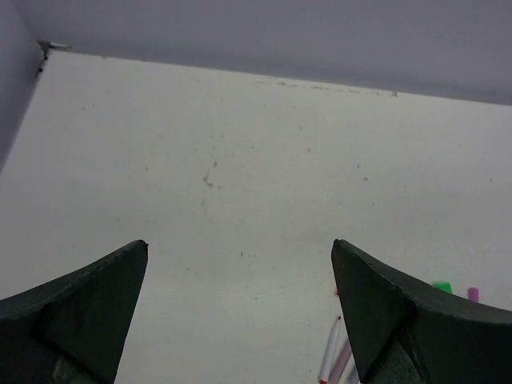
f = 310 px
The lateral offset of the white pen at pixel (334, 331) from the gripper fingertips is 11 cm to the right.
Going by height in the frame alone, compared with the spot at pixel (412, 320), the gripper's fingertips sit higher.
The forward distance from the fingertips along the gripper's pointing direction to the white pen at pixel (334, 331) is 6 cm.
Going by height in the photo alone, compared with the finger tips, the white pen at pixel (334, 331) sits lower.
